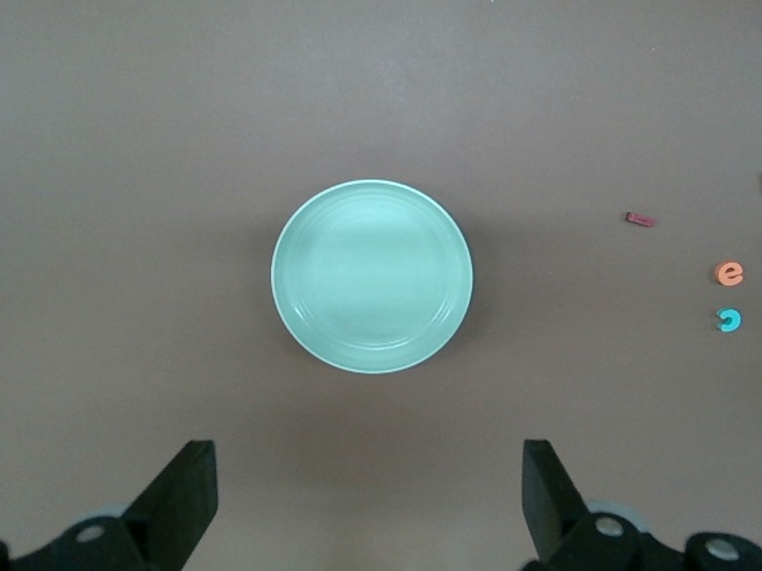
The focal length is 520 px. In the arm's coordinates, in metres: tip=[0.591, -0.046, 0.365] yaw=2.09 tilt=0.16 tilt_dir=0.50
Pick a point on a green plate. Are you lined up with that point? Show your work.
Green plate: pixel (370, 263)
Spot straight below the gripper: (393, 227)
Offset right in the picture: about -0.024 m
Offset up in the picture: about -0.036 m
Picture right, in the arm's axes = (cos(yaw), sin(yaw)) = (cos(2.09), sin(2.09)) = (-0.496, 0.868)
Picture up, in the arm's axes = (-sin(yaw), cos(yaw)) = (-0.868, -0.496)
Move = offset right * picture right + offset up * picture up = -0.024 * (-0.496, 0.868) + (-0.036) * (-0.868, -0.496) = (0.043, -0.003) m
New position = tip + move = (0.591, -0.046) + (0.043, -0.003) = (0.634, -0.049) m
Length of the move = sqrt(0.043^2 + (-0.003)^2) = 0.043 m
Lined up (within 0.02 m)? 0.043 >= 0.02, so no
